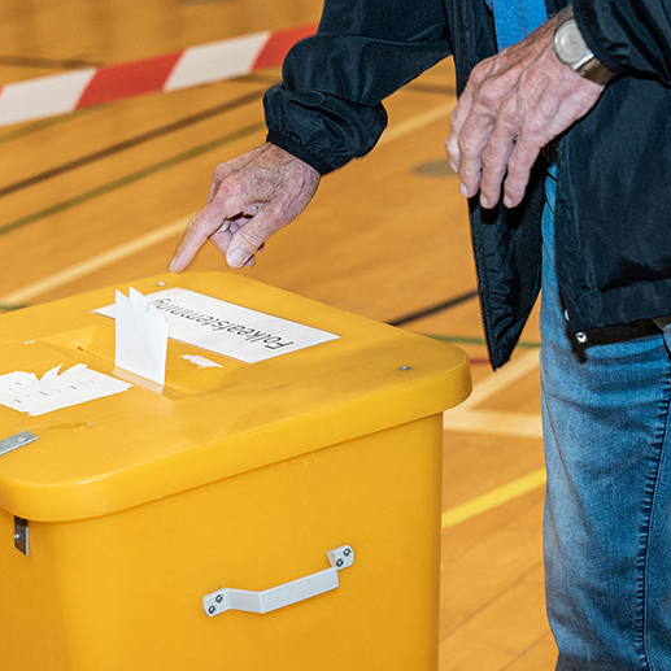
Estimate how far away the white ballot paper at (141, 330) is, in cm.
136.7
